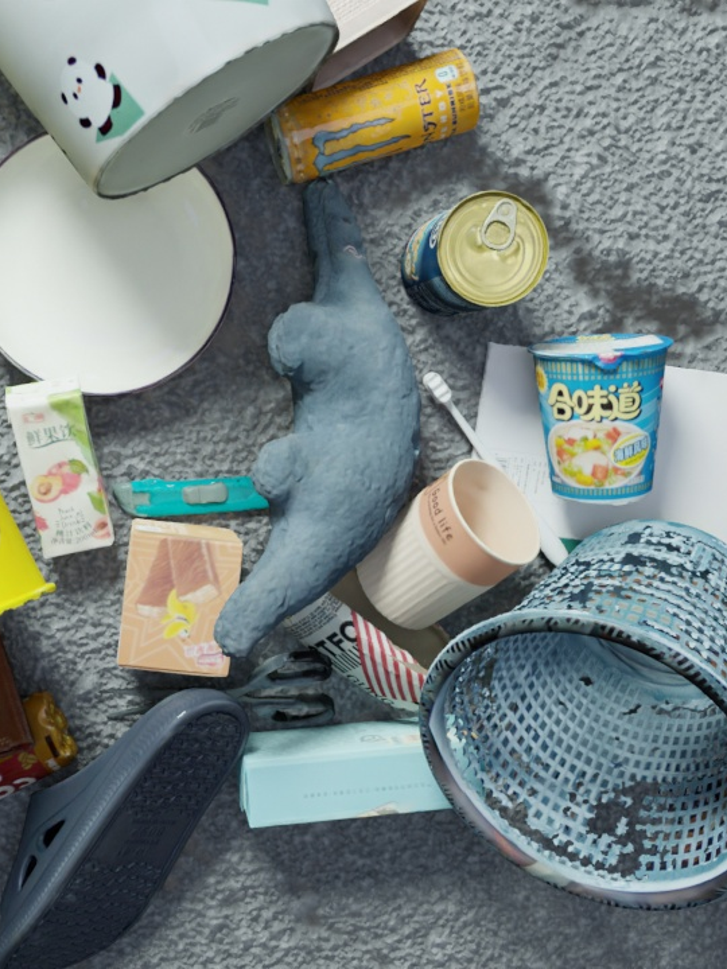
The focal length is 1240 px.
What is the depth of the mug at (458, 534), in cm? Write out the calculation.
Edge pixels: (366, 597), (522, 493)
True size: about 13.3 cm
Size in the image = sqrt((522 - 366)^2 + (597 - 493)^2) = 187 px
Distance from the camera = focal length * true size / size in the image = 1240 * 13.3 / 187 = 88.2 cm
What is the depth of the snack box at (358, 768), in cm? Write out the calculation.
Edge pixels: (240, 782), (429, 763)
True size: about 13.8 cm
Size in the image = sqrt((429 - 240)^2 + (782 - 763)^2) = 190 px
Distance from the camera = focal length * true size / size in the image = 1240 * 13.8 / 190 = 90.1 cm
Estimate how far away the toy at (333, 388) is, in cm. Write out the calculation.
Edge pixels: (328, 180), (243, 657)
True size: about 33.6 cm
Size in the image = sqrt((328 - 243)^2 + (657 - 180)^2) = 485 px
Distance from the camera = focal length * true size / size in the image = 1240 * 33.6 / 485 = 85.9 cm
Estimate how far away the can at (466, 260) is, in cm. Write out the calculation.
Edge pixels: (402, 252), (548, 252)
True size: about 10.2 cm
Size in the image = 548 - 402 = 146 px
Distance from the camera = focal length * true size / size in the image = 1240 * 10.2 / 146 = 86.6 cm
